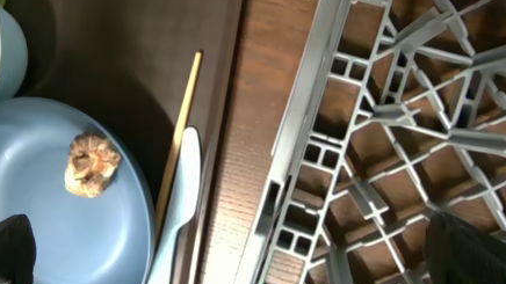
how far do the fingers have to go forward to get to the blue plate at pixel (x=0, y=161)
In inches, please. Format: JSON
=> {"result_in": 8.1}
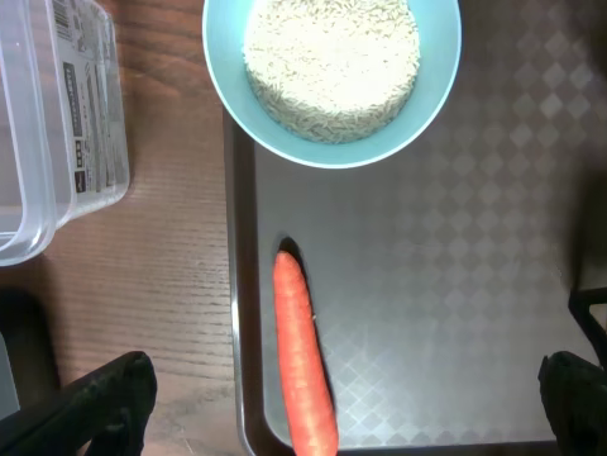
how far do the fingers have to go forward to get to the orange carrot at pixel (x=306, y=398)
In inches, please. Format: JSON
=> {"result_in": 4.2}
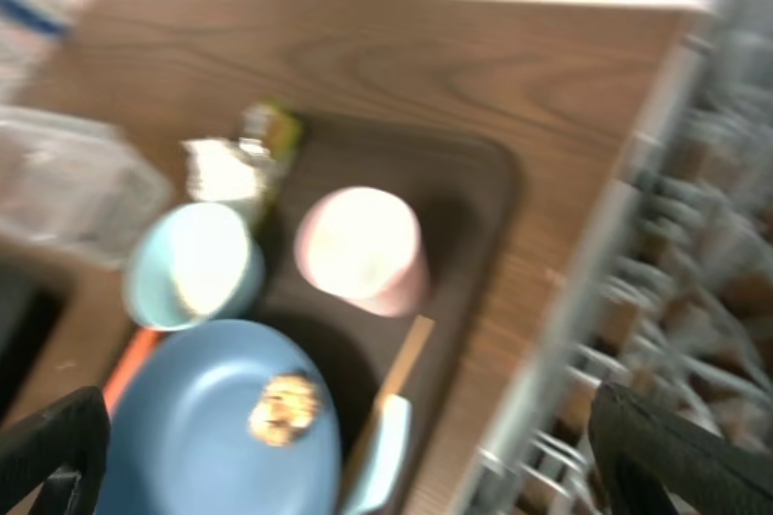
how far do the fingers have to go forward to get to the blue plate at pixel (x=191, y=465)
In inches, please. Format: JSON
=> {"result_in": 7.7}
